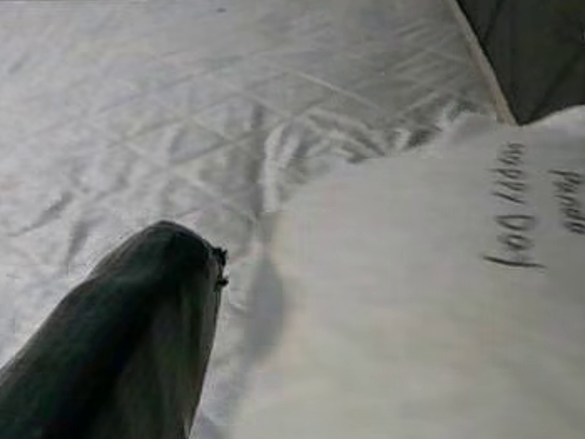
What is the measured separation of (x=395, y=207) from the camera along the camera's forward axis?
454 millimetres

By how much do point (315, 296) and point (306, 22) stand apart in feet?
2.678

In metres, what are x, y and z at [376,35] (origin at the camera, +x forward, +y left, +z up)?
(1.075, -0.134, 0.288)

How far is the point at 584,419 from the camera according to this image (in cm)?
28.7

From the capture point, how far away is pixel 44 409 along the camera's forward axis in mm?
64

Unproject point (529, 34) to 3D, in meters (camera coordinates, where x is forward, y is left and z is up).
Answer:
(0.766, -0.272, 0.214)

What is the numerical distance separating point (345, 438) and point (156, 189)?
1.688 feet

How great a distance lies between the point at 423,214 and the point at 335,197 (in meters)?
0.101

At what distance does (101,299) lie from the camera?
78mm

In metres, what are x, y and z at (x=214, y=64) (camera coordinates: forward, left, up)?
(1.041, 0.111, 0.228)

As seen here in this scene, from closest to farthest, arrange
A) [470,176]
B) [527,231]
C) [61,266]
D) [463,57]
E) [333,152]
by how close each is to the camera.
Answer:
[527,231]
[470,176]
[61,266]
[333,152]
[463,57]

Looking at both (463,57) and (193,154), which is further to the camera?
(463,57)

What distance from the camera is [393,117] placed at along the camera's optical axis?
2.865ft

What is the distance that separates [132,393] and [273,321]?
36.2 cm

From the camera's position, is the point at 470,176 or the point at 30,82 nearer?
the point at 470,176

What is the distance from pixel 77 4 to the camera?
128.4 centimetres

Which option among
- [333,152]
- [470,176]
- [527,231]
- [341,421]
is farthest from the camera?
[333,152]

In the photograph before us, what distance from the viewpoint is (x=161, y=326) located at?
0.262 ft

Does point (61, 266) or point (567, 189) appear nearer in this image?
point (567, 189)

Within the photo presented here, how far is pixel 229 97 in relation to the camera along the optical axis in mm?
950

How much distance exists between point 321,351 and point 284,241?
142 millimetres

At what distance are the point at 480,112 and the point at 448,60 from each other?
153mm

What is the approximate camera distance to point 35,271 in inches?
27.08
